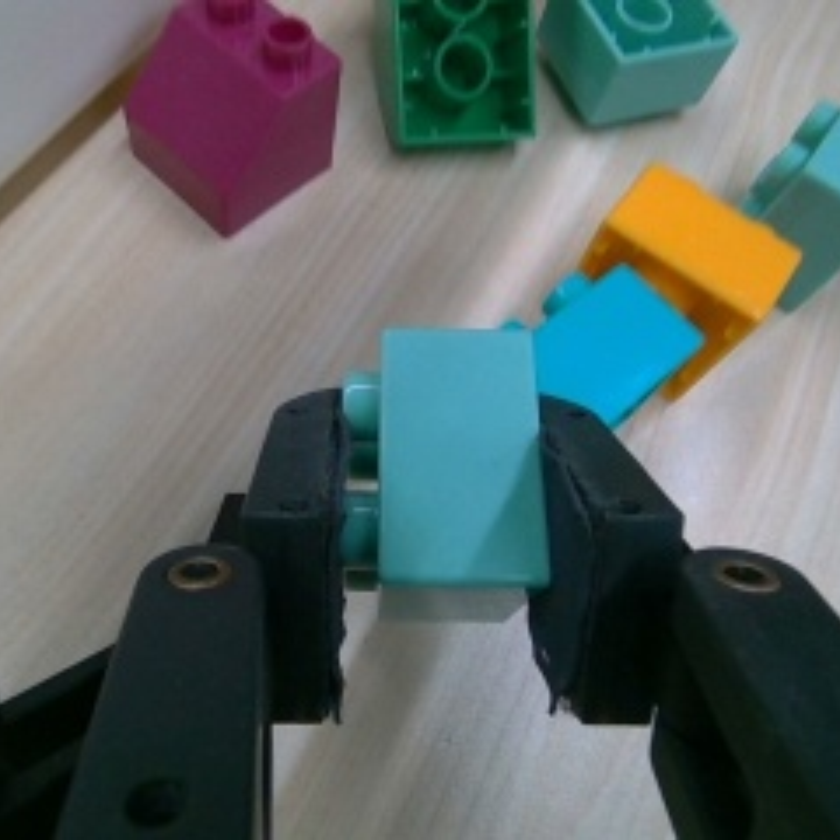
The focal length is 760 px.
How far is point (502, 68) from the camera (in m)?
0.175
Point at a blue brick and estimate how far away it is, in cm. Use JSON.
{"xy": [614, 341], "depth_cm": 12.2}
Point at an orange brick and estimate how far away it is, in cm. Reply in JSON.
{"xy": [691, 264], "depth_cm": 13.0}
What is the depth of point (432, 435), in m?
0.095
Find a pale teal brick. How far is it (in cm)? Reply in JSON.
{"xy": [460, 474], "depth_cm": 9.3}
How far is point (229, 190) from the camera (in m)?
0.149
